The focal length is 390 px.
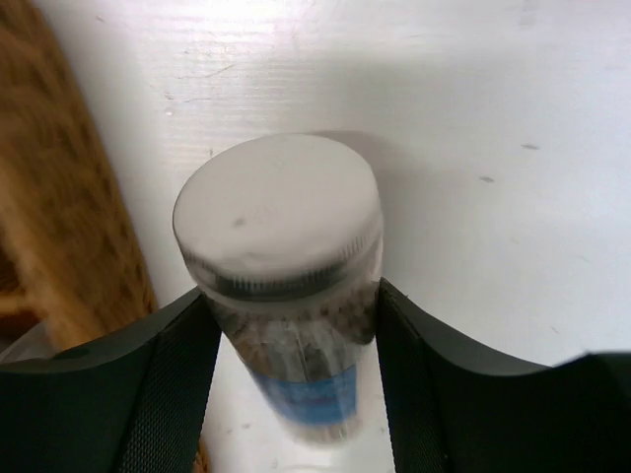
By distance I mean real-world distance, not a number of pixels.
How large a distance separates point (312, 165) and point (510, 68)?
0.327 ft

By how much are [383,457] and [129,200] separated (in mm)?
261

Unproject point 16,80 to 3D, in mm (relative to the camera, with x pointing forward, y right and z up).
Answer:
(128, -101, 54)

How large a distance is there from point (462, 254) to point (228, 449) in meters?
0.236

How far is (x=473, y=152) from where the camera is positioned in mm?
171

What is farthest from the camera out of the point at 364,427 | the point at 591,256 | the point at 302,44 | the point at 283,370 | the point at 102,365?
the point at 364,427

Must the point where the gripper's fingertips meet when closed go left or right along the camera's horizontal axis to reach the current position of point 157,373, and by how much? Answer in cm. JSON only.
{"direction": "left", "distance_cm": 2.6}

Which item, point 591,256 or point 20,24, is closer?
point 20,24

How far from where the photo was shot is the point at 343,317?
4.56 inches

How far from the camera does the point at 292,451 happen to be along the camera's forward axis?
0.298 m

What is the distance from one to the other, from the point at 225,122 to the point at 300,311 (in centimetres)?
10.2

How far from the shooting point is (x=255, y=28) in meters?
0.149

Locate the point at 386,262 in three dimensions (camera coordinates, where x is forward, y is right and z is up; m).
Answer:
(0.203, 0.037, -0.011)

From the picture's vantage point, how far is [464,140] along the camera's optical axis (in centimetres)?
16.8

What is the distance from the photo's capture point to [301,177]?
0.111 meters

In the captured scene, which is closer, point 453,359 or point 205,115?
point 453,359

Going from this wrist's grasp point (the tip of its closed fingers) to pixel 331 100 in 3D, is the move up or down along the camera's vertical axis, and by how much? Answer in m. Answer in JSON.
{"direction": "up", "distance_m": 0.076}

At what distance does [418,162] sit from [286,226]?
9.7 cm

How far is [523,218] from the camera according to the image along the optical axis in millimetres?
187

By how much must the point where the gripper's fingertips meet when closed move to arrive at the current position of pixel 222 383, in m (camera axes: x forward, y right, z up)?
(0.110, -0.057, -0.079)

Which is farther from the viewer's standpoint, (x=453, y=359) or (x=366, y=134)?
(x=366, y=134)

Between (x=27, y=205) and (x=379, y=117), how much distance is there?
135 mm

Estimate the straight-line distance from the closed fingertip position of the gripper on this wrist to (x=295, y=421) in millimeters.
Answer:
64

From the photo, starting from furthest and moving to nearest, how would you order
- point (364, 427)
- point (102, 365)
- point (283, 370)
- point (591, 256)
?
point (364, 427) → point (591, 256) → point (283, 370) → point (102, 365)

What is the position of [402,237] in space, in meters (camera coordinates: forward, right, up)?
(0.195, 0.044, 0.002)

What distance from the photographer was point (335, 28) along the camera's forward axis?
148 millimetres

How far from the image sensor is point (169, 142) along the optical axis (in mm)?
174
